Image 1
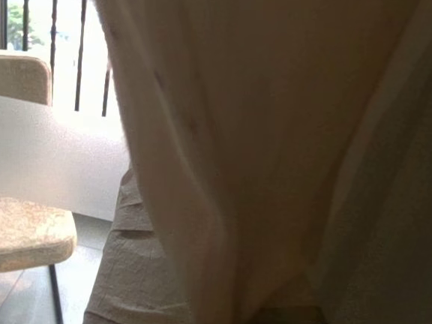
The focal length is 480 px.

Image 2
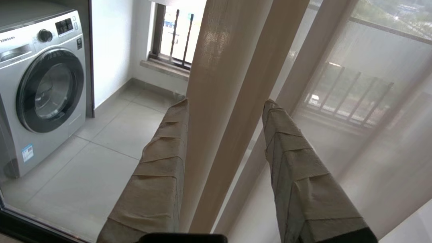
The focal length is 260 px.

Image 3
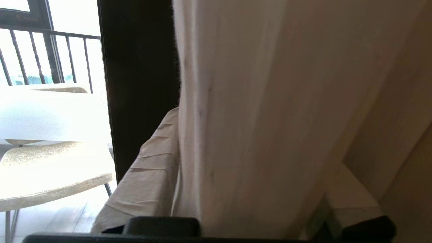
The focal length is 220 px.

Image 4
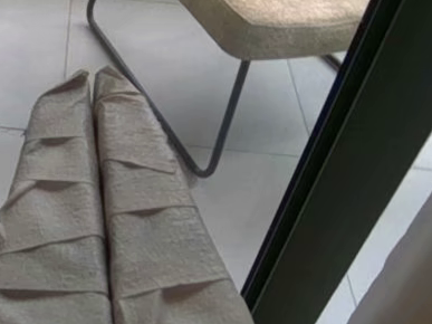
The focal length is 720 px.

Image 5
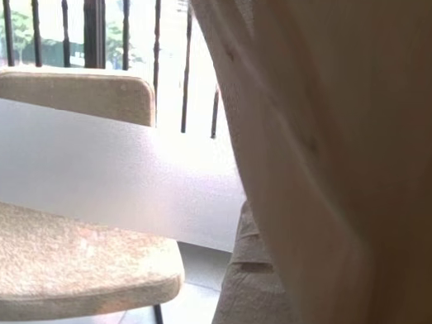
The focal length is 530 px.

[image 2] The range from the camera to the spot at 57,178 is 5.0 feet.
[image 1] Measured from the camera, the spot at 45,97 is 5.8 feet away.
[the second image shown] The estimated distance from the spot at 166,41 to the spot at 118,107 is 2.4 feet.
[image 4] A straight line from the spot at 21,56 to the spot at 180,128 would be 1.5 feet long.
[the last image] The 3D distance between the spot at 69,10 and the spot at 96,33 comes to 0.4 feet.
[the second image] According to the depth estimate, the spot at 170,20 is 7.2 feet from the camera.
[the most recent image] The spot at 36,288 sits 4.8 feet from the camera.
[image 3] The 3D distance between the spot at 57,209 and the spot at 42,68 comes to 3.8 feet.
